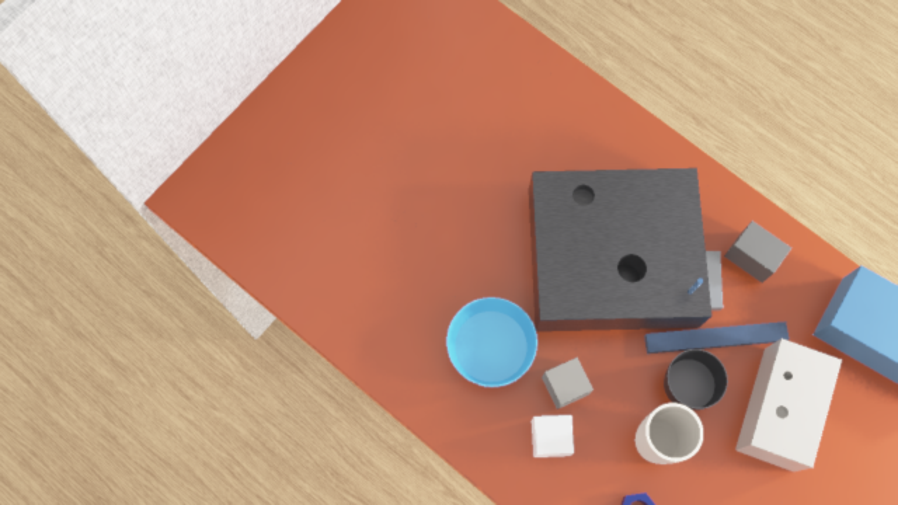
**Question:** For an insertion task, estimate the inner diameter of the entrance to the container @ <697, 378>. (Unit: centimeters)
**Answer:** 6.6

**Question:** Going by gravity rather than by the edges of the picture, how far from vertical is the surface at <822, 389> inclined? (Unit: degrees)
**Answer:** 90

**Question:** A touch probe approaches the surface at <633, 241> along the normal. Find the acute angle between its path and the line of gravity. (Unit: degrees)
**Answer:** 0

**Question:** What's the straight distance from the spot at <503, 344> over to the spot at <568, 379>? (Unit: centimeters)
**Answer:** 9.2

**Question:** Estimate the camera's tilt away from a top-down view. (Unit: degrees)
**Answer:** 16

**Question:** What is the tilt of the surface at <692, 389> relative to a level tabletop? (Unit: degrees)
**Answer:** 0

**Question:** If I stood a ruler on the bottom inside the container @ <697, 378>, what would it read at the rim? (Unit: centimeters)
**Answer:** 3.9

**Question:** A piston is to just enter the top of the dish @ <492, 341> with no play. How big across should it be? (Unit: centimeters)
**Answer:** 10.1

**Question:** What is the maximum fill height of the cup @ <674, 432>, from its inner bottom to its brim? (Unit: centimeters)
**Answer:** 8.8

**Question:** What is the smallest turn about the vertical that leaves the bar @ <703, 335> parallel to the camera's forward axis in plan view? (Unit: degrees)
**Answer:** 85

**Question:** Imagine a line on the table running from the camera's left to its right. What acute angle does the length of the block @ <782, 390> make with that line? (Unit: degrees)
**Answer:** 69

